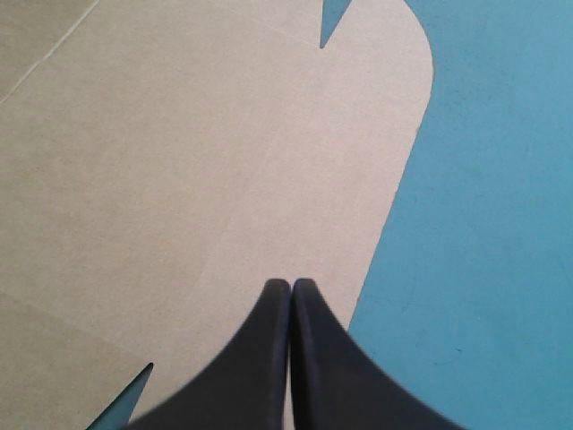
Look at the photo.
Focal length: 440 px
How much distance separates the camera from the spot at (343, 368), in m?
0.077
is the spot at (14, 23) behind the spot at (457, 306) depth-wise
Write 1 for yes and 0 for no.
1
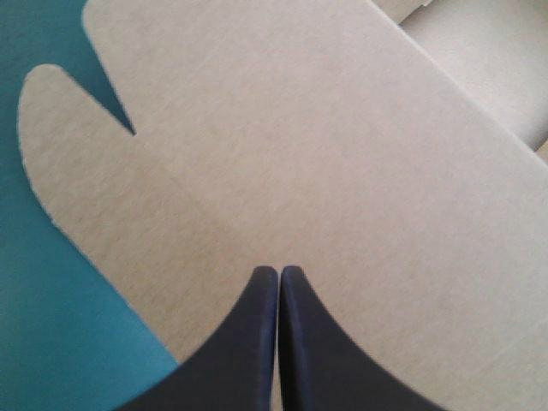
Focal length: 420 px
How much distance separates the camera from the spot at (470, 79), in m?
0.374
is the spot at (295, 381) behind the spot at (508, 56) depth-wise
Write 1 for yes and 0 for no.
0
